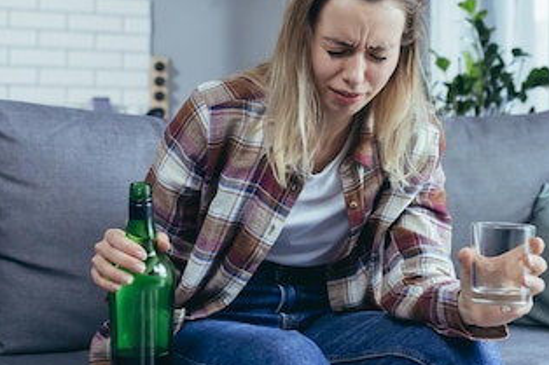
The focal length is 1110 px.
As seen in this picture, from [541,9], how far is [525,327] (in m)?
1.67

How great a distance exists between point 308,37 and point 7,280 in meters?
0.68

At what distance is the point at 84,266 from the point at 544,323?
34.9 inches

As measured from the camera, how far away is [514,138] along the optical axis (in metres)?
2.39

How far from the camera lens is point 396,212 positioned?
173 cm

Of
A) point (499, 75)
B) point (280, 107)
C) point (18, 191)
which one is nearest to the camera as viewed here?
point (280, 107)

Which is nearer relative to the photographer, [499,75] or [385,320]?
[385,320]

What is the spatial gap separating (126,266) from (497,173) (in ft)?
3.71

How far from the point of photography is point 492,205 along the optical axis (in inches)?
91.4

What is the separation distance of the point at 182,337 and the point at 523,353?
0.60 m

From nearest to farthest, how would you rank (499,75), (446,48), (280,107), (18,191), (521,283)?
(521,283) → (280,107) → (18,191) → (499,75) → (446,48)

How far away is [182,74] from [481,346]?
355 centimetres

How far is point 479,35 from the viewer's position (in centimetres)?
332

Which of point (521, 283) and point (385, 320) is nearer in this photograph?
point (521, 283)

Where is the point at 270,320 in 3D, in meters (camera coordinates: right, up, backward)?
(-0.01, -0.21, -1.73)

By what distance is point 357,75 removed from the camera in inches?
62.2

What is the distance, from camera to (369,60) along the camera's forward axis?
5.26 ft

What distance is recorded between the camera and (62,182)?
1.95 meters

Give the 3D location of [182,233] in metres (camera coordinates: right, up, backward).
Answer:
(-0.14, -0.08, -1.70)

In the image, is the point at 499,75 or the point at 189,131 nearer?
the point at 189,131

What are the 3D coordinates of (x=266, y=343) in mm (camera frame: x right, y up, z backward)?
(-10, -210, -1471)

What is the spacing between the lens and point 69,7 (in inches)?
186

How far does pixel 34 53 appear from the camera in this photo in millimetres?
4670
